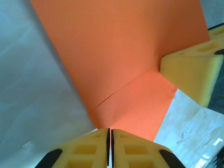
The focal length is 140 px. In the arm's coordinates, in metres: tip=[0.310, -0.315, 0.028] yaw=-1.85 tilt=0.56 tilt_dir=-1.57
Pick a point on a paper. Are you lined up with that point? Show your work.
Paper: at (119, 52)
Spot straight below the gripper: (103, 127)
Offset right in the picture ≈ 0.011 m
Offset up in the picture ≈ 0.054 m
Picture right, in the arm's axes = (cos(yaw), sin(yaw)) = (cos(-1.85), sin(-1.85)) = (-0.276, -0.961)
Picture up, in the arm's axes = (-sin(yaw), cos(yaw)) = (0.961, -0.276)
Move = offset right · picture right + offset up · picture up = 0.011 · (-0.276, -0.961) + 0.054 · (0.961, -0.276) = (0.049, -0.025) m
Goal = tip + move = (0.310, -0.315) + (0.049, -0.025) = (0.359, -0.340) m
Length of the move = √(0.049² + (-0.025)²) = 0.055 m
Lined up (within 0.02 m)? 0.055 ≥ 0.02, so no
